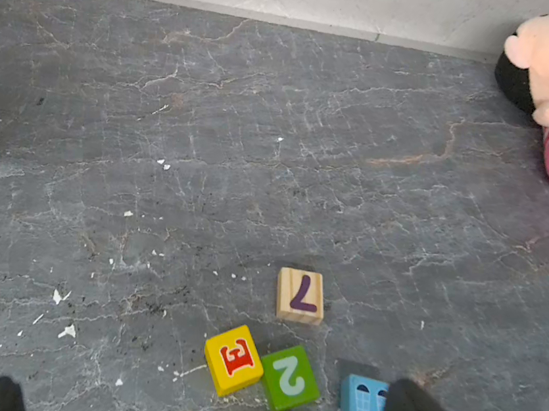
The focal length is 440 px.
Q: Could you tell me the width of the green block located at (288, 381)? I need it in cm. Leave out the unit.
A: 3.2
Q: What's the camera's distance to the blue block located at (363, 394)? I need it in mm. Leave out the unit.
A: 267
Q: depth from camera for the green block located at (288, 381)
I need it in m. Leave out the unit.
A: 0.272
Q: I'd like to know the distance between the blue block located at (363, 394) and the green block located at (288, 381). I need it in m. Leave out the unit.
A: 0.045
